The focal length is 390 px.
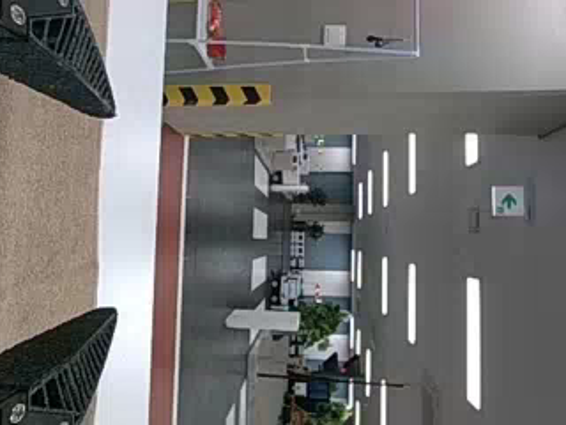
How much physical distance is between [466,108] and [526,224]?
1.234m

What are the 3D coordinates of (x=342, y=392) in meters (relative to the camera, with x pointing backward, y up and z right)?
(-10.102, -4.703, 1.538)

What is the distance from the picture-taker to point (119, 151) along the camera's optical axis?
1.665ft

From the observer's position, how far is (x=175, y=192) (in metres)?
3.018

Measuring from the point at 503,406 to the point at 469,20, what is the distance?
117.62 inches

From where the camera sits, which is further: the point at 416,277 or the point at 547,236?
the point at 416,277

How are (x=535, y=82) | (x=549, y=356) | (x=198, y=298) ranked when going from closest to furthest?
1. (x=535, y=82)
2. (x=549, y=356)
3. (x=198, y=298)

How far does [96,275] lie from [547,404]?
10.641 ft

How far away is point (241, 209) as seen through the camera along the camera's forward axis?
5.645m

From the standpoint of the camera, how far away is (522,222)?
304.9 cm

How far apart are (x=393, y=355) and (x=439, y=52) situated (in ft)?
21.388

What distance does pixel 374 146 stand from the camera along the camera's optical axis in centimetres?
887.5

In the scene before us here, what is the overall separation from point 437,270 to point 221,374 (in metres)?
3.030

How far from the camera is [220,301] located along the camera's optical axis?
4.496 metres

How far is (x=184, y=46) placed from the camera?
2225 mm

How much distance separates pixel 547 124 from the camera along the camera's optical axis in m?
2.564

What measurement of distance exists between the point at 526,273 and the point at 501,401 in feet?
3.763

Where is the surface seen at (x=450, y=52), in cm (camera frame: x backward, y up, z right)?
(-212.3, 87.7, 91.2)

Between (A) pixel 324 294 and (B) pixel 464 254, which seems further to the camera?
(A) pixel 324 294

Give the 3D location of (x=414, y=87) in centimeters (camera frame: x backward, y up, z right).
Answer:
(-212.6, 68.4, 72.0)

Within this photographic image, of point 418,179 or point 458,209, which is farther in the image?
point 418,179

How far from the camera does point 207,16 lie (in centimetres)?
202.0

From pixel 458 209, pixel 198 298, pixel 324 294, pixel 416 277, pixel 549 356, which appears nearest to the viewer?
pixel 549 356
